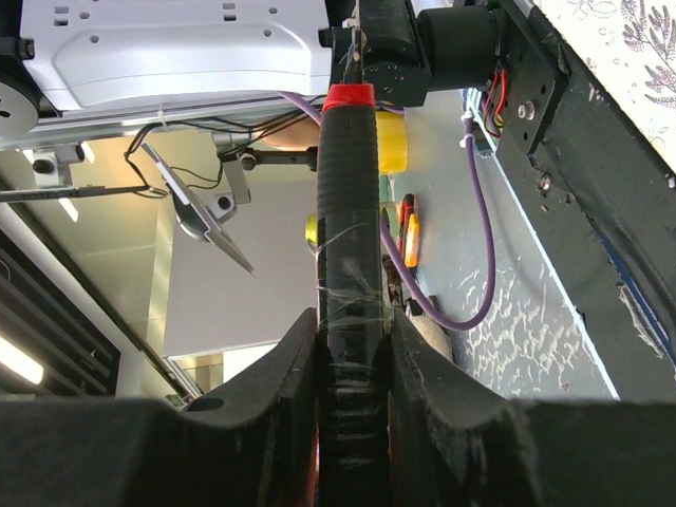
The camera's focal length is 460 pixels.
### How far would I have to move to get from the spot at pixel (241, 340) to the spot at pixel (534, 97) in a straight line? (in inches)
I get 81.0 inches.

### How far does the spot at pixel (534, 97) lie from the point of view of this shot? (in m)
About 0.319 meters.

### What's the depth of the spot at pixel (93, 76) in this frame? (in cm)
31.4 centimeters from the camera.

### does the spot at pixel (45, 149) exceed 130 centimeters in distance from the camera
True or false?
False.

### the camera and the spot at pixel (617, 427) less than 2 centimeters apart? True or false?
False.

